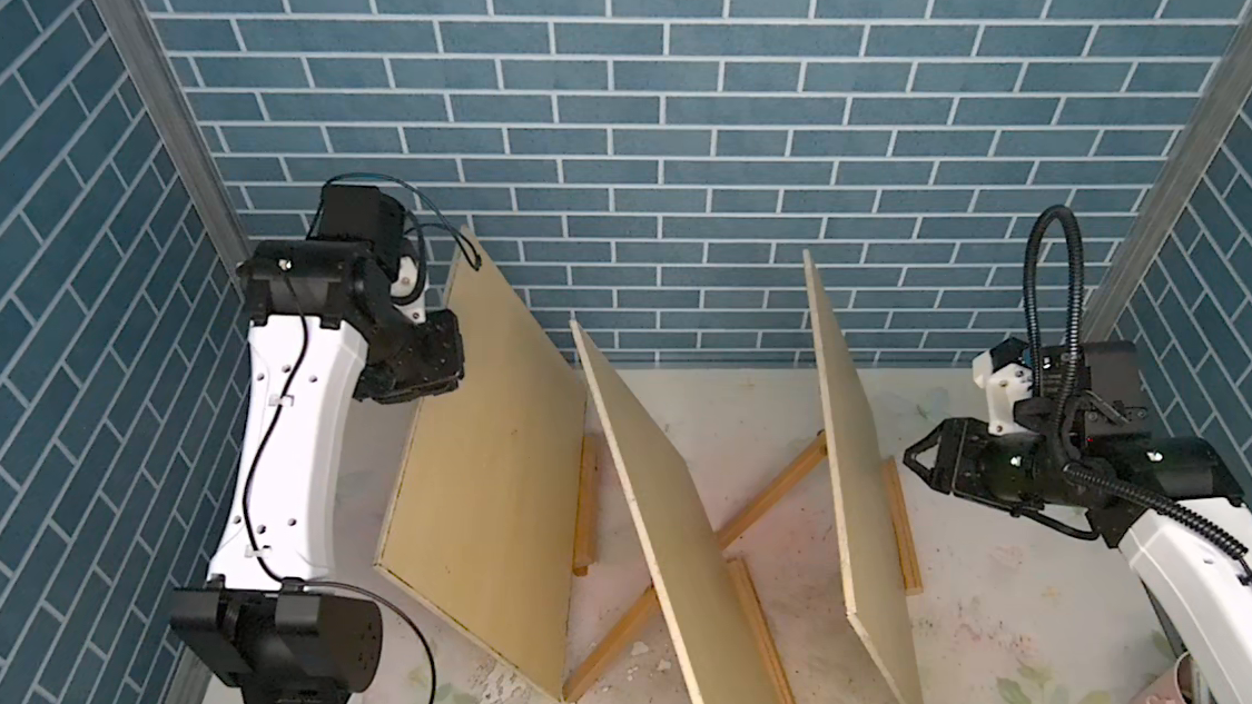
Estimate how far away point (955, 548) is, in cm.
103.4
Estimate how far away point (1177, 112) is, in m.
0.964
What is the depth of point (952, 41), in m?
0.898
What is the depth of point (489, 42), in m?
0.900
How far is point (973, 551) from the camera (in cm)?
103.3
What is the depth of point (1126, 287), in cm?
114.5
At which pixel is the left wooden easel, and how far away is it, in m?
(585, 542), 0.967 m
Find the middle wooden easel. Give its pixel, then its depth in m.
(590, 546), 0.963 m
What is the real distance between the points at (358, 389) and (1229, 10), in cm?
98.5
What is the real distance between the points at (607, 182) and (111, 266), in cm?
55.6
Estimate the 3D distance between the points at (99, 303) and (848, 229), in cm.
87.2
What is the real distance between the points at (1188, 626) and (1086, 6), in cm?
69.6
